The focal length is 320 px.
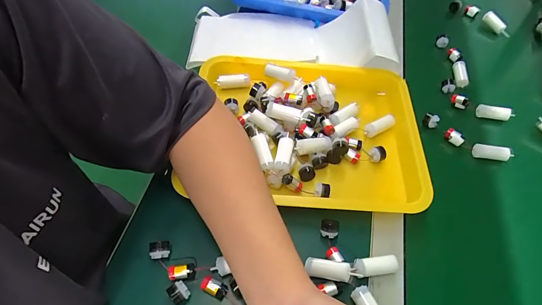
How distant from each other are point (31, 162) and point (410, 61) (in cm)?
72.6

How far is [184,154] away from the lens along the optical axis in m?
0.330

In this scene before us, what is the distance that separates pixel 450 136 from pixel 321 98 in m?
0.215

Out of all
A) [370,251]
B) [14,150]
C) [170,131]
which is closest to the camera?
[14,150]

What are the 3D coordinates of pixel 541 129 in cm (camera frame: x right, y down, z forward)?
(45.1, -3.9, 50.9)

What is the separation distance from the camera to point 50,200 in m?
0.269

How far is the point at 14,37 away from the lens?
0.705 ft

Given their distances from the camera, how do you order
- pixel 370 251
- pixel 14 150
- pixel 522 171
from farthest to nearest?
pixel 522 171 > pixel 370 251 > pixel 14 150

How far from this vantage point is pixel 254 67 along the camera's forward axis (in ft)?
1.751

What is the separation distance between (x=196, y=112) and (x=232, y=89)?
0.667 ft

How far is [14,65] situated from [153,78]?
0.330 feet

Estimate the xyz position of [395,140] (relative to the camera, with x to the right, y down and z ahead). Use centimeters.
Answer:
(18.7, -1.8, 46.9)

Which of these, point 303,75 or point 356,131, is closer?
point 356,131

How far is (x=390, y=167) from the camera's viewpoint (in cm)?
43.3

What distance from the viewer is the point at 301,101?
1.595ft

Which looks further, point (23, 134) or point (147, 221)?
point (147, 221)

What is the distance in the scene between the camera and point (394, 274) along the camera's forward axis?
0.358 m

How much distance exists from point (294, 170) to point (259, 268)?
0.615 feet

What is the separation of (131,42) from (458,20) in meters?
0.732

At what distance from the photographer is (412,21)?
0.833 metres

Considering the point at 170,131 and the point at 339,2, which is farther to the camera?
the point at 339,2

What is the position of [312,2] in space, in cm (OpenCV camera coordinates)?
(9.1, -31.9, 69.2)

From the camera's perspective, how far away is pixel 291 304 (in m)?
0.251
